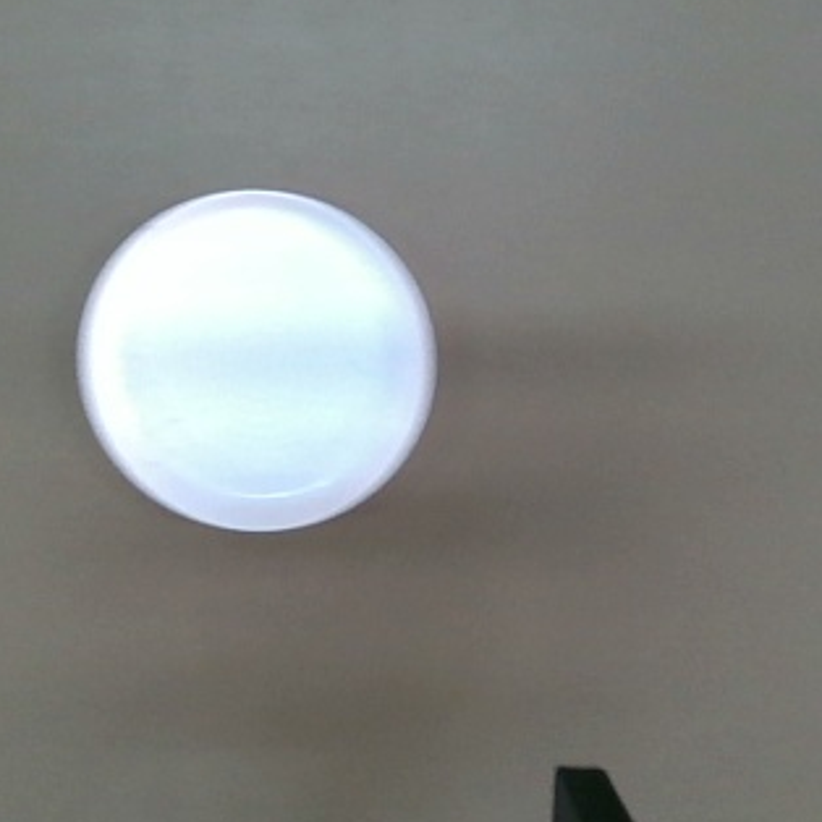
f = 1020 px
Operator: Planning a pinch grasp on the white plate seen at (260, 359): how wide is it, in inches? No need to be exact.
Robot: Measured across, the white plate seen at (260, 359) comes to 8 inches.
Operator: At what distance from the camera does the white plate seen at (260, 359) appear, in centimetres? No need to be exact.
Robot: Relative to the camera, the white plate seen at (260, 359) sits at a depth of 56 centimetres.
